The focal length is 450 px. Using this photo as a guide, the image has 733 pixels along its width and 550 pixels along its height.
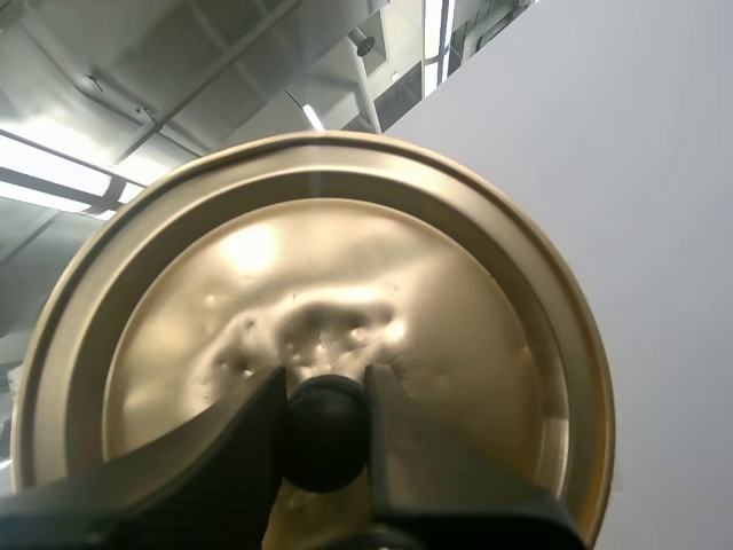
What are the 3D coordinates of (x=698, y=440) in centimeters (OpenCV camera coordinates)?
(23.8, 12.4, 32.4)

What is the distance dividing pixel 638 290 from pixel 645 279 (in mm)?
10

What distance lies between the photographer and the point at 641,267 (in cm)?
34.0

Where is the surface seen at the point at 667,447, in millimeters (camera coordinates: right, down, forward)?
(222, 133, 333)

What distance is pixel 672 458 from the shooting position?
13.00 inches

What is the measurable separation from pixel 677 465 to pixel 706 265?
152 mm

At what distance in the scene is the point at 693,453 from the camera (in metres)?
0.324

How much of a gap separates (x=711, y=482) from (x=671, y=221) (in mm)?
191

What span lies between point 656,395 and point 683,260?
10.5 centimetres

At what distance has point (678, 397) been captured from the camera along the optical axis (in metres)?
0.333

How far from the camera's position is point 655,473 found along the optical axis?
1.100ft

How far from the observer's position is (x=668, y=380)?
0.336m

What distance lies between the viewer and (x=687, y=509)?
32.1 cm

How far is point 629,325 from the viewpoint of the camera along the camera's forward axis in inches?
13.39

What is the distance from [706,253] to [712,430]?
0.130 metres

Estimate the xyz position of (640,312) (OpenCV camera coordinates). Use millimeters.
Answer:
(205, 31, 339)

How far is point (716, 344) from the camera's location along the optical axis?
1.070 feet
